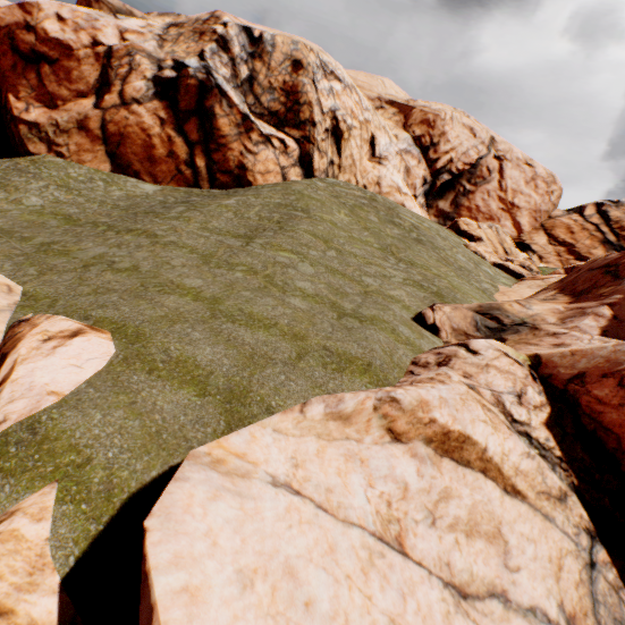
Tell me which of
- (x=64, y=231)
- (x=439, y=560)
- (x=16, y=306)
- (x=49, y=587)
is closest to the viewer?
(x=49, y=587)

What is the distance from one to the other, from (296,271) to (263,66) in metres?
23.5

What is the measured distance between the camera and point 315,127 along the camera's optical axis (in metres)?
30.5

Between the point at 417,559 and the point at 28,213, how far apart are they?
22988 millimetres

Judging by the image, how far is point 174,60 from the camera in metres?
26.3

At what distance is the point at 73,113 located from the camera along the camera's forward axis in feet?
81.4

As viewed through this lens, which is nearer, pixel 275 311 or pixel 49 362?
pixel 49 362

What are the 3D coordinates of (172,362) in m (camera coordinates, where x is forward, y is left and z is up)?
(8.54, 3.32, -1.17)

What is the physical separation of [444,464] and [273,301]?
728 centimetres

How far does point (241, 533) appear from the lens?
459 cm

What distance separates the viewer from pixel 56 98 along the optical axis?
2565 cm

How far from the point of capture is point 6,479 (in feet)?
17.3

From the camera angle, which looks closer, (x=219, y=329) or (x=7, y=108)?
(x=219, y=329)

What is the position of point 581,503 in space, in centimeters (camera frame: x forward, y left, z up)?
(802, -562, -398)

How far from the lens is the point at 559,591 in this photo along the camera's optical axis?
6.49m

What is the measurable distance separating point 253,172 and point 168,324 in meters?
22.0

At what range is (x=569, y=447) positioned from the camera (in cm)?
860

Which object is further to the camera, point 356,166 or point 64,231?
point 356,166

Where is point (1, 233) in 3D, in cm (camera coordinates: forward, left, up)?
(1573, 1408, 360)

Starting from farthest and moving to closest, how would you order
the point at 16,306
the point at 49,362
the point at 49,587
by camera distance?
the point at 16,306
the point at 49,362
the point at 49,587

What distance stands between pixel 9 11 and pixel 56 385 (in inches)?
1276

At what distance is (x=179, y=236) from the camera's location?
16827 mm

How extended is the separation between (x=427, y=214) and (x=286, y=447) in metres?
46.5
